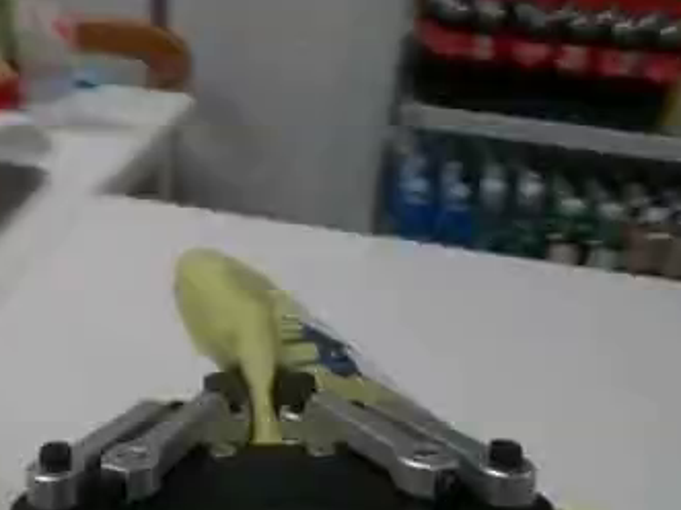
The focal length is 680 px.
In this image, the depth of point (x=332, y=68) is roughly 1836mm.
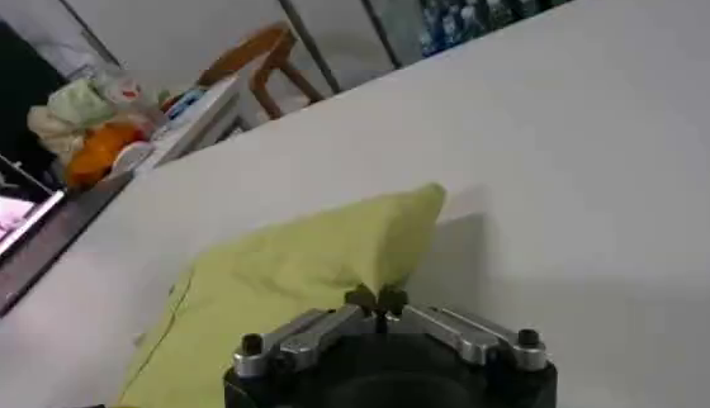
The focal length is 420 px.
In this image, the depth of point (x=330, y=37) is roughly 1952mm.
